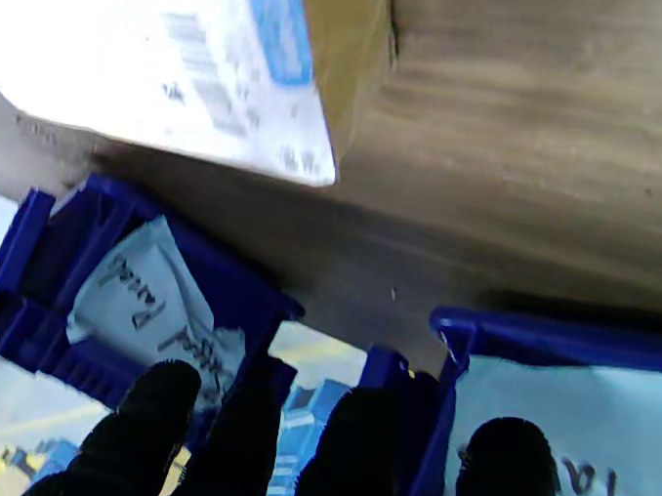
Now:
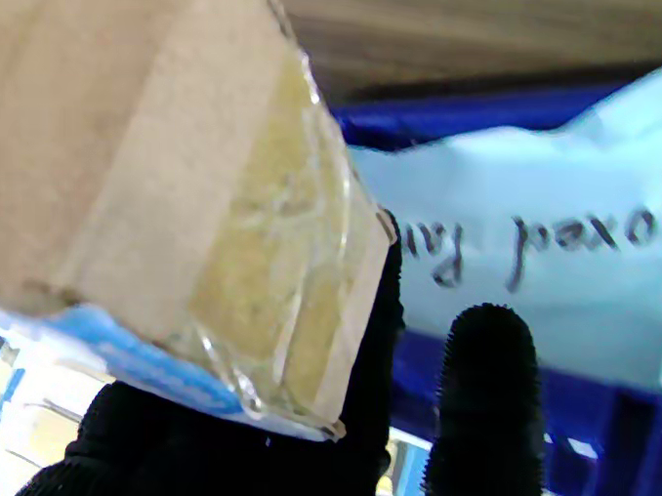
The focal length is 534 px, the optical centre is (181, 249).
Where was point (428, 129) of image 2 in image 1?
[574, 353]
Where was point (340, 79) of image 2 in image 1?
[471, 279]
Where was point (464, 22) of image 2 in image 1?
[621, 267]
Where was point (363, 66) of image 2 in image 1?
[498, 276]
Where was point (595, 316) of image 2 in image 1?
out of view
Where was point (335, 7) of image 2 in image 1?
[477, 230]
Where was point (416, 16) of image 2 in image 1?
[567, 253]
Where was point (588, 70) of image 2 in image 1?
out of view
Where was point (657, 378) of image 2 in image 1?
out of view
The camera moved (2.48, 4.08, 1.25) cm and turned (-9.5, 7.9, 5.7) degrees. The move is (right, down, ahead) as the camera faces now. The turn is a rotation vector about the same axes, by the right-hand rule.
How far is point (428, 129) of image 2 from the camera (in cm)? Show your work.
Match in image 1: (574, 353)
Lens distortion: small
Without the rotation = (574, 353) rotated by (9.5, -7.9, -5.7) degrees = (470, 226)
Shift in y = 226 - 129 = 97 px
Pixels from centre = 226 - 249 = -23 px
Depth = (focal length * move down - pixels from centre * move ahead) / shift = (534 * 4.08 - (-23) * 1.25) / 97 = (2178.72 - (-28.75)) / 97 = 2207.47 / 97 = 22.8 cm
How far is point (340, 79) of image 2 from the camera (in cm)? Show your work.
Match in image 1: (471, 279)
Lens distortion: small
Without the rotation = (471, 279) rotated by (9.5, -7.9, -5.7) degrees = (381, 167)
Shift in y = 167 - 79 = 88 px
Pixels from centre = 167 - 249 = -82 px
Depth = (focal length * move down - pixels from centre * move ahead) / shift = (534 * 4.08 - (-82) * 1.25) / 88 = (2178.72 - (-102.5)) / 88 = 2281.22 / 88 = 25.9 cm
